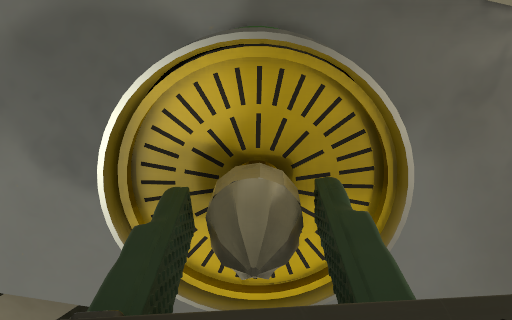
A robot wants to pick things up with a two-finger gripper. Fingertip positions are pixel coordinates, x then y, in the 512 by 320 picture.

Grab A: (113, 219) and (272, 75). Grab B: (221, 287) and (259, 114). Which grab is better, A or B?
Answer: B

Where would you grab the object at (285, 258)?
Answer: [[177, 209], [332, 213]]

